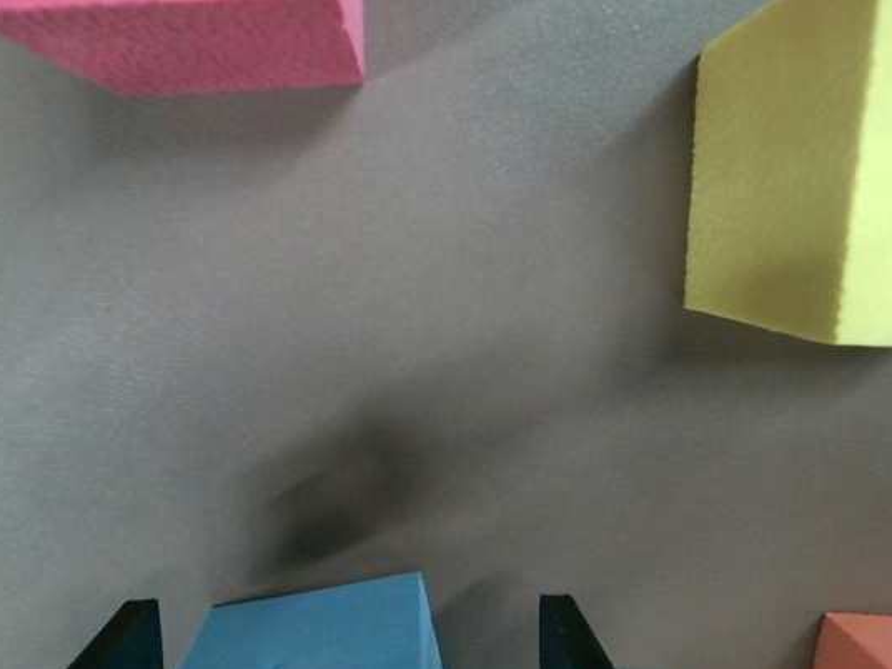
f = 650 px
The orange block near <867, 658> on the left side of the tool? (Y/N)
N.
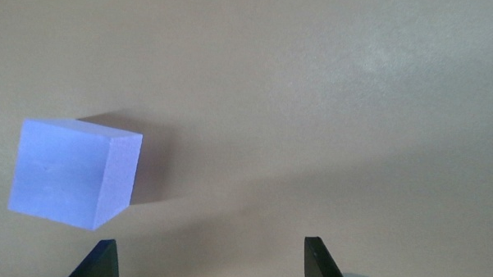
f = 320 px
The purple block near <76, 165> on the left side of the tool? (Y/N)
Y.
